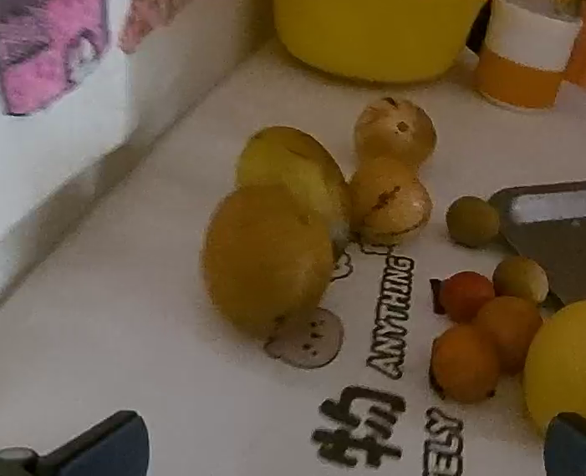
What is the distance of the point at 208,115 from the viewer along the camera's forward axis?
0.432 m

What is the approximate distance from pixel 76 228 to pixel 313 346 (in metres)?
0.139

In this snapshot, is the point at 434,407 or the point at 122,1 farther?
the point at 122,1

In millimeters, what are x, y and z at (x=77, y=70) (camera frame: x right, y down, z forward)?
(-98, -76, 261)

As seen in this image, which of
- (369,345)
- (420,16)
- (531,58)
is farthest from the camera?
(531,58)

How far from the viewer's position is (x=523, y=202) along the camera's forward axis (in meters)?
0.362

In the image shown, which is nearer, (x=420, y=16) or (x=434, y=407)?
(x=434, y=407)

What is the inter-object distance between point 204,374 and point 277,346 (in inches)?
1.35

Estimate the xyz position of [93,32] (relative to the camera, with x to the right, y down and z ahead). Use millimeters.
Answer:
(-93, -94, 263)

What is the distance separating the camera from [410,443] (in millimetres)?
220

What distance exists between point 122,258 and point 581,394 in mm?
212

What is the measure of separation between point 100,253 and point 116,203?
46mm

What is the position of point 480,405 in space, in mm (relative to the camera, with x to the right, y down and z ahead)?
(76, 68, 237)

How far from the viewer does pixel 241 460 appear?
206 millimetres

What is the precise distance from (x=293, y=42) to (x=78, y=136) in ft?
0.906

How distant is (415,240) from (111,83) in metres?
0.180

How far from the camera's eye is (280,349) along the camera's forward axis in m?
0.254

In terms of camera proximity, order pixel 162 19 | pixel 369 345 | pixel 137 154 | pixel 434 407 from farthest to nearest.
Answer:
pixel 137 154
pixel 162 19
pixel 369 345
pixel 434 407

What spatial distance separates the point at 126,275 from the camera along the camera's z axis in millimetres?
281

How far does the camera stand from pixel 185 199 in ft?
1.119

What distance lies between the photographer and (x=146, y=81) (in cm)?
34.1

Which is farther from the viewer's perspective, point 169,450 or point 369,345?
point 369,345

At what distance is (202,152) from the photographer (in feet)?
1.277
